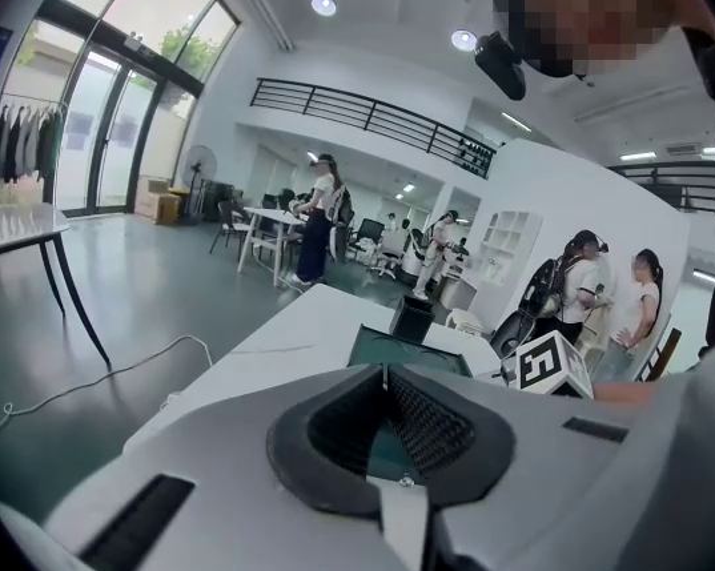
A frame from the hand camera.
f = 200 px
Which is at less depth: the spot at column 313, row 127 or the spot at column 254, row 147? spot at column 313, row 127
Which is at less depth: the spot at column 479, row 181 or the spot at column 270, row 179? spot at column 479, row 181
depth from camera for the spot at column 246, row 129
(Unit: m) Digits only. 4.02
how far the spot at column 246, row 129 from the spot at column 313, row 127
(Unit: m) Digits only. 1.99
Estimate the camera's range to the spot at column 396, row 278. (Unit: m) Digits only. 3.91
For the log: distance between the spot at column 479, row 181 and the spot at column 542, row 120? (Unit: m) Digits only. 2.90
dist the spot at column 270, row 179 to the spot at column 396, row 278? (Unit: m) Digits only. 5.52
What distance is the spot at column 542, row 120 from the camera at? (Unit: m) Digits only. 2.89
